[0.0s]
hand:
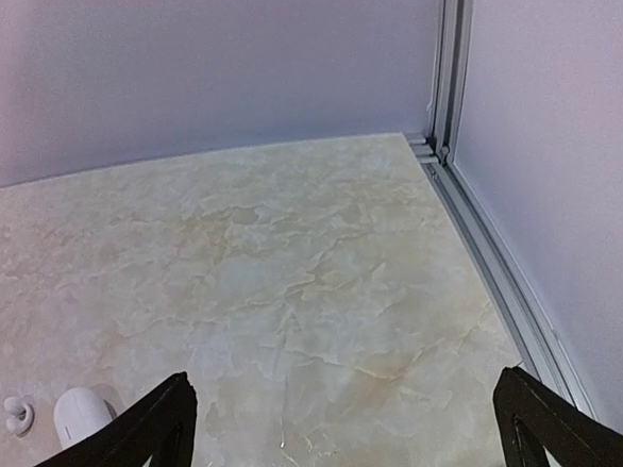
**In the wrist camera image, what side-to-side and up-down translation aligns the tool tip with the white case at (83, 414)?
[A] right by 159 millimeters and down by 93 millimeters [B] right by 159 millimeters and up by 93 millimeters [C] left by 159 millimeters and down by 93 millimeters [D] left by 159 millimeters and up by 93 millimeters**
C

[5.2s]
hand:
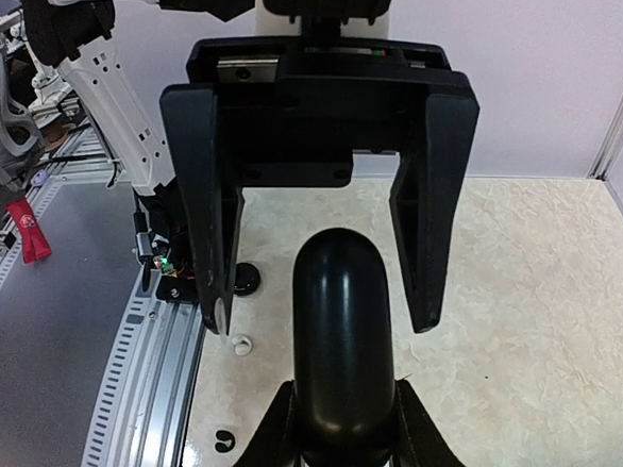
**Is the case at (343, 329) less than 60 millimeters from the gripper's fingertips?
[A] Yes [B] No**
A

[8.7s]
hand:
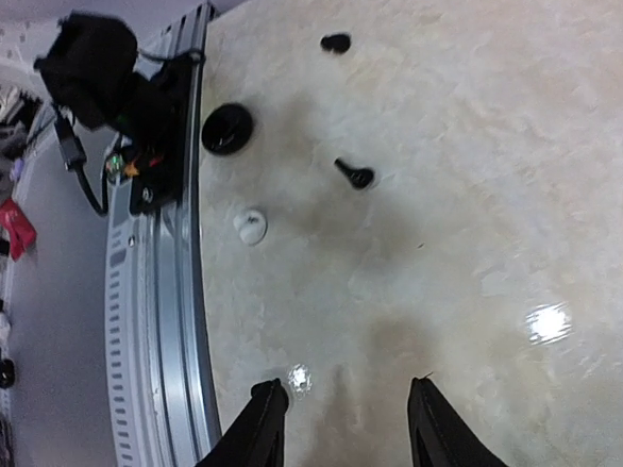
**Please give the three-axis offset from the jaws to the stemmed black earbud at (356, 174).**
right by 9 millimeters, up by 9 millimeters and forward by 162 millimeters

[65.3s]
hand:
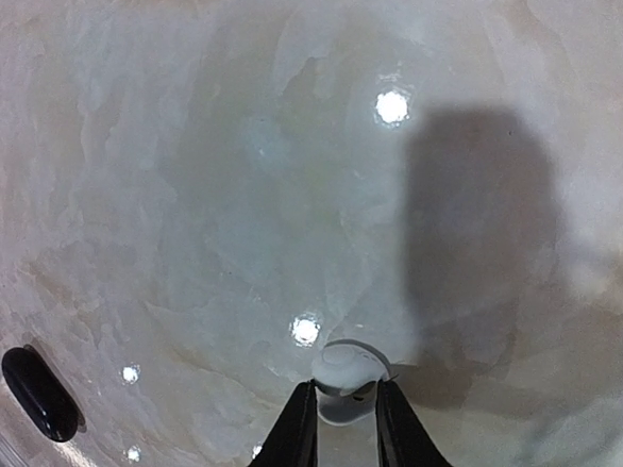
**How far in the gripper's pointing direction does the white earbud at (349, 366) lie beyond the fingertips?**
9 millimeters

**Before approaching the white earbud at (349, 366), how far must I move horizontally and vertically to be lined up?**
right by 1 millimeter and up by 4 millimeters

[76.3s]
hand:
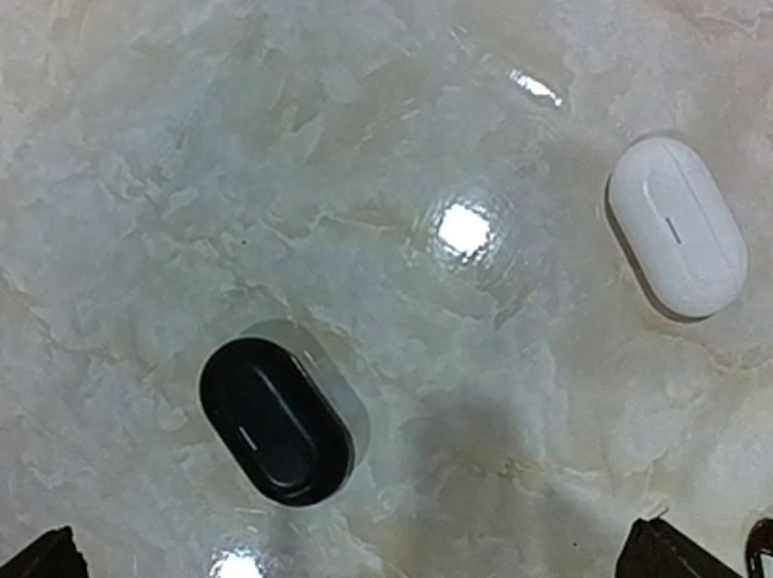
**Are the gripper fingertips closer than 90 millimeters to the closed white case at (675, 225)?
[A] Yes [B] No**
B

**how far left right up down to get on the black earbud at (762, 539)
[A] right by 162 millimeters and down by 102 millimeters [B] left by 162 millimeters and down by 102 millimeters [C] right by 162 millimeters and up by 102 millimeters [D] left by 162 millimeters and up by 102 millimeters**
A

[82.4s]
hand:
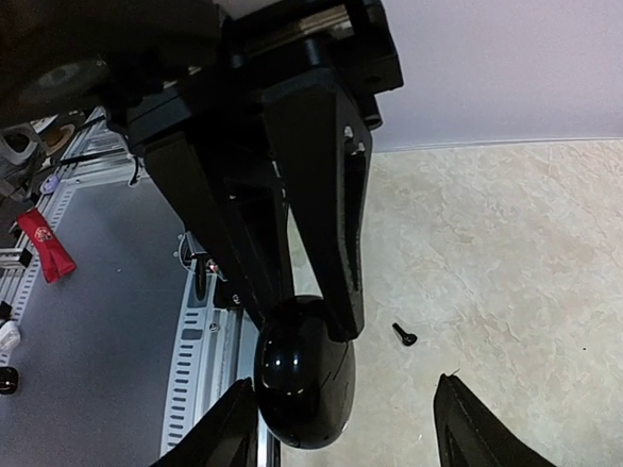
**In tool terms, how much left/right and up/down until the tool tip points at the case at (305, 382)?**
left by 11 millimeters and up by 7 millimeters

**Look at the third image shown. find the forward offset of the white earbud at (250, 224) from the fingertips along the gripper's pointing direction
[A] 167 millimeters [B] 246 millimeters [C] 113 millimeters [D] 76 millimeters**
A

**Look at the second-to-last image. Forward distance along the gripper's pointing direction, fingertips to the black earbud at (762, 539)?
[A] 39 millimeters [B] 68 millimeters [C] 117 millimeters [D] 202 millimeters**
B

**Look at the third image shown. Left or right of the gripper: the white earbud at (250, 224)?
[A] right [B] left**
B

